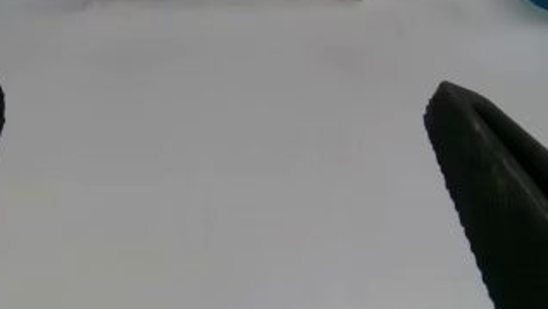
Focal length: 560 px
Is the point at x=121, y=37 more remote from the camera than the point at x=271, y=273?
yes
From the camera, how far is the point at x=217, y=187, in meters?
0.309 m
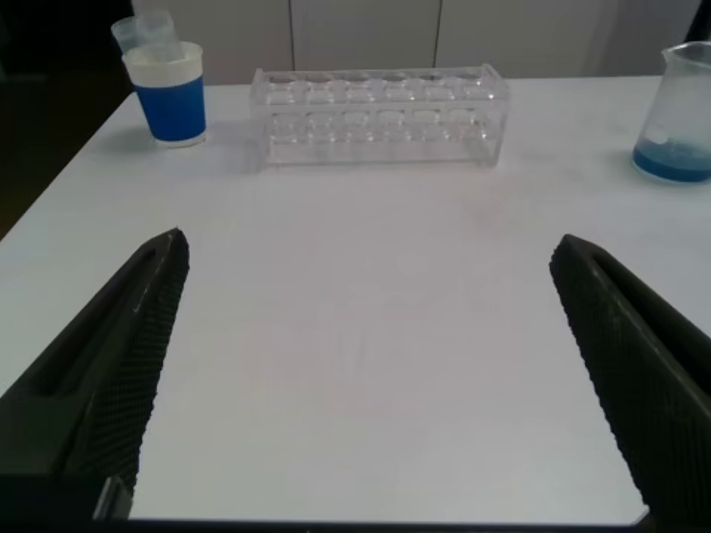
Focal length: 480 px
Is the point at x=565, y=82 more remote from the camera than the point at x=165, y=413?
yes
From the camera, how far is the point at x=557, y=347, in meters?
0.300 m
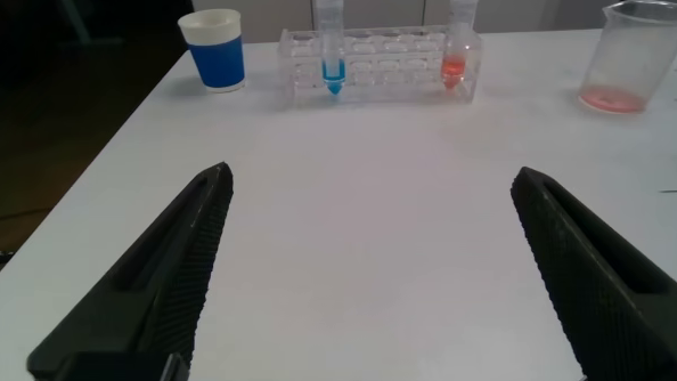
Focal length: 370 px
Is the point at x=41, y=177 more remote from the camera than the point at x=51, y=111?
no
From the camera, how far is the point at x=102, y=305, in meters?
0.071 m
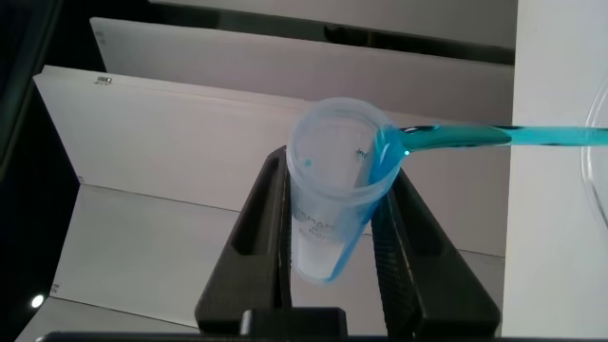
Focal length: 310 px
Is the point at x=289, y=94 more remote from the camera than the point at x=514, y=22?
no
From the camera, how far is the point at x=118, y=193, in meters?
1.063 m
